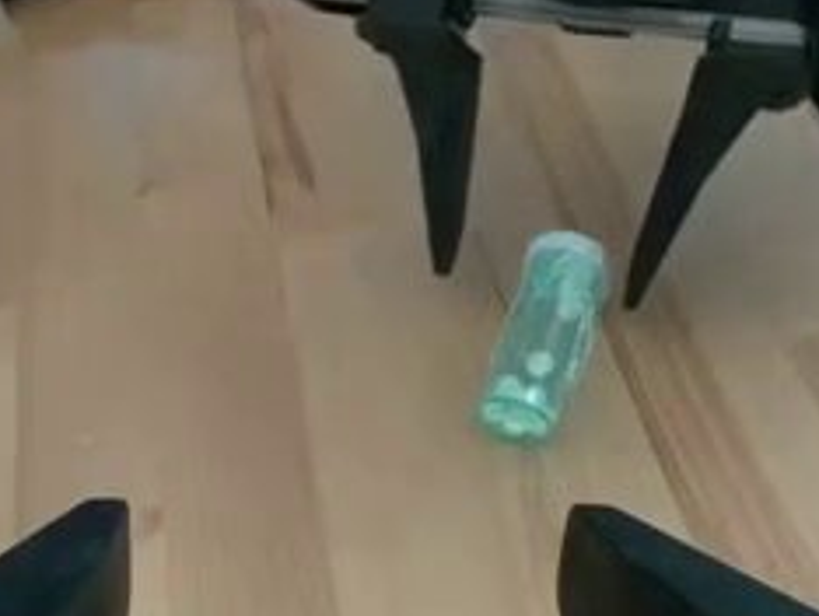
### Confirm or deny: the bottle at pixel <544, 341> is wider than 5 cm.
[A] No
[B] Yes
A

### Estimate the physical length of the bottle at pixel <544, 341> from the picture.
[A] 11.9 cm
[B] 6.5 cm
B

